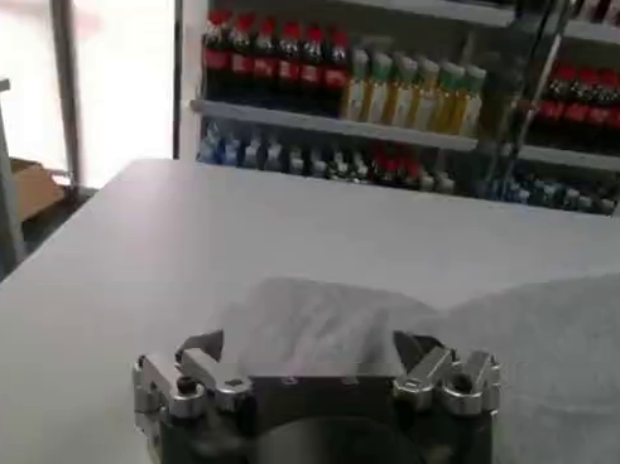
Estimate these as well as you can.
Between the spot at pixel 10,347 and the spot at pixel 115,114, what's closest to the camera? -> The spot at pixel 10,347.
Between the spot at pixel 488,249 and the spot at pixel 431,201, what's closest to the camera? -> The spot at pixel 488,249.
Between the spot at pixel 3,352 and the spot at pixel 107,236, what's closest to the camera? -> The spot at pixel 3,352.
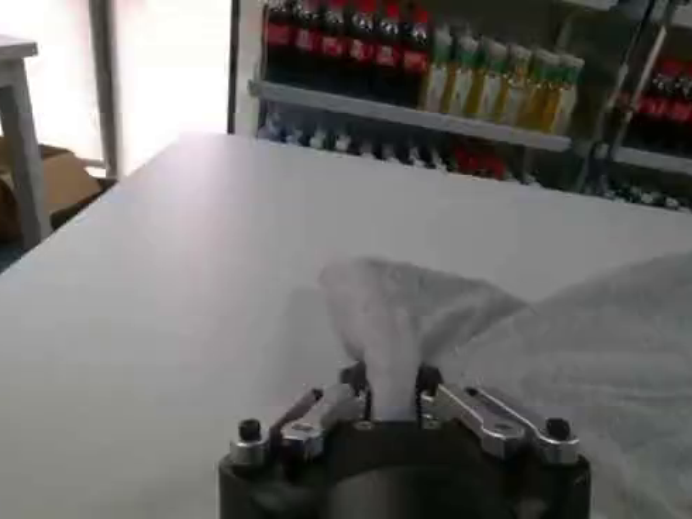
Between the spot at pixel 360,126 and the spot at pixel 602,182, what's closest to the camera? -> The spot at pixel 602,182.
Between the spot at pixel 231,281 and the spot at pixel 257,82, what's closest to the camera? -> The spot at pixel 231,281.
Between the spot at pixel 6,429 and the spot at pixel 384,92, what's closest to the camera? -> The spot at pixel 6,429.
